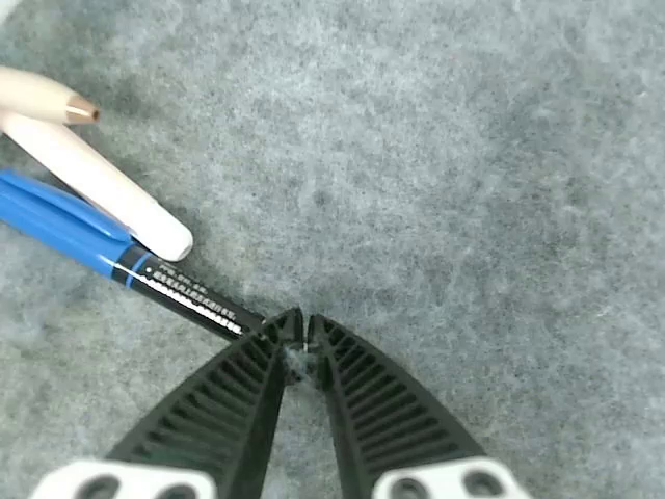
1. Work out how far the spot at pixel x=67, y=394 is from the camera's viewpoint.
About 13 centimetres.
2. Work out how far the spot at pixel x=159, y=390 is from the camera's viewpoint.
About 14 centimetres.
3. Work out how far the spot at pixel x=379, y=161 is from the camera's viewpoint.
About 15 centimetres.
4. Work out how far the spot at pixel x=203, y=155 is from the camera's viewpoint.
About 14 centimetres.
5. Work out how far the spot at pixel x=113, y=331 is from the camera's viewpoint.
About 14 centimetres.
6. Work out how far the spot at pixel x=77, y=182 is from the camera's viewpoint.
About 13 centimetres.
